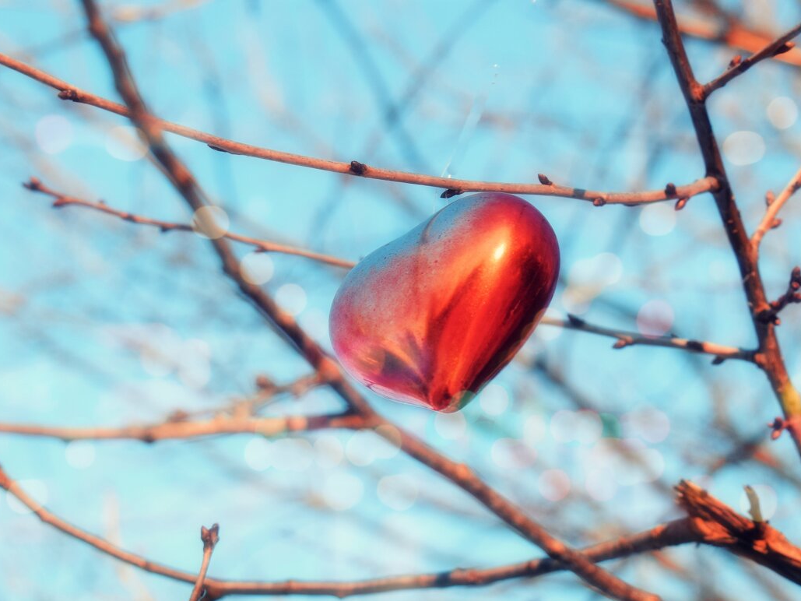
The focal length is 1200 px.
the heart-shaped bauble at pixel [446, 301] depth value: 31 cm
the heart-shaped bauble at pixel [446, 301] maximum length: 6 cm
